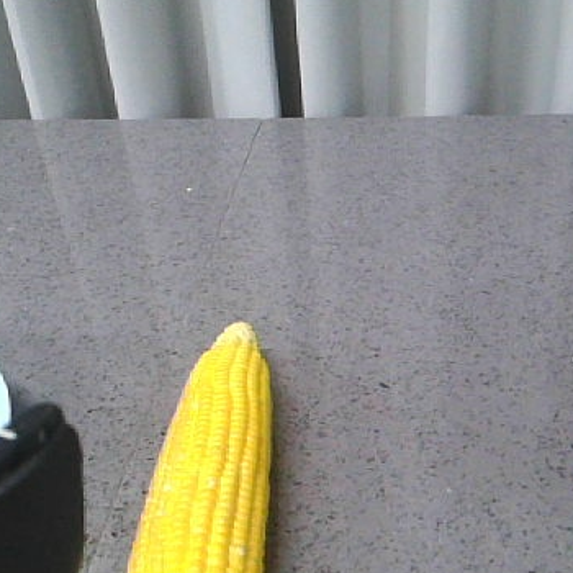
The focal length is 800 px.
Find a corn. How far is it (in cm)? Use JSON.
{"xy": [195, 563], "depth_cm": 29.5}
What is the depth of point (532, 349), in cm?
45.6
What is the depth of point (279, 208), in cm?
60.6
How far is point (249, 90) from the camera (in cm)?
75.0
